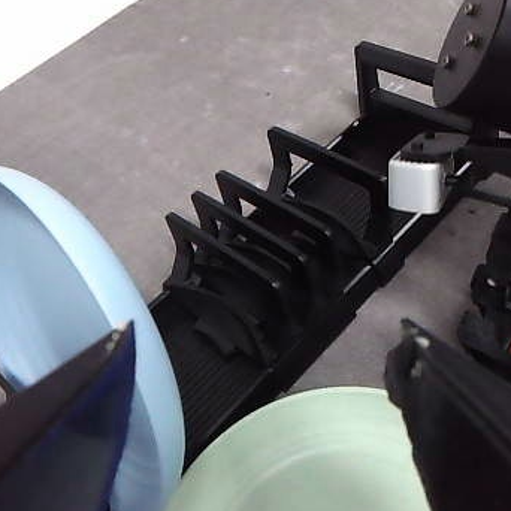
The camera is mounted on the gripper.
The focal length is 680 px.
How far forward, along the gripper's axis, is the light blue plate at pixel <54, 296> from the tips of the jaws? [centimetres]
22.8
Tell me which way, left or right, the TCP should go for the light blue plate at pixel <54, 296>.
left
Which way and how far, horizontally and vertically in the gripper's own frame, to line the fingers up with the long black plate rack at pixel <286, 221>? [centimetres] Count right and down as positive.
[1.2, 8.4]
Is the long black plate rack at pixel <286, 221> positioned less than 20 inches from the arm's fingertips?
yes
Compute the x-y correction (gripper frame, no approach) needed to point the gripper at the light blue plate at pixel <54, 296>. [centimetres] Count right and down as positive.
[-12.0, 11.0]
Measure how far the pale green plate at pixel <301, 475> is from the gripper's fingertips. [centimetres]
28.1
